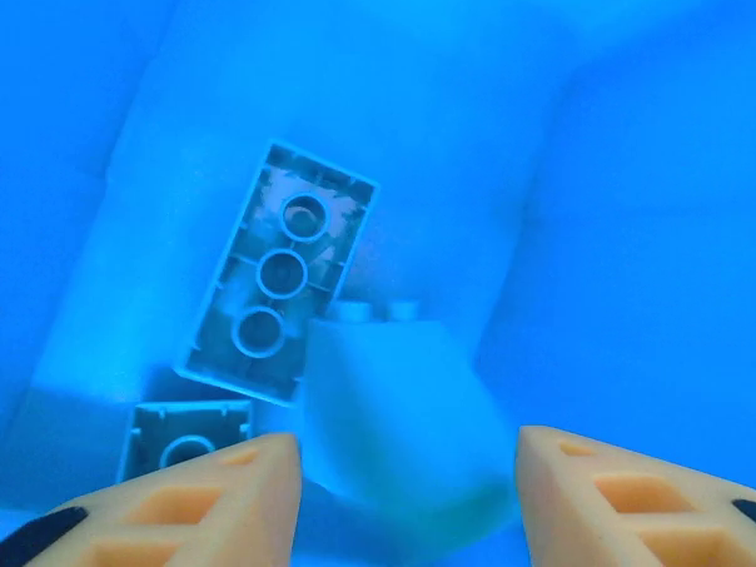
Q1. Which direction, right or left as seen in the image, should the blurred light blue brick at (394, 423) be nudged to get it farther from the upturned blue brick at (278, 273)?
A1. right

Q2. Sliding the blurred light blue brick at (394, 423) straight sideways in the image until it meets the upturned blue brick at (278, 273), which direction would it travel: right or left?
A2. left

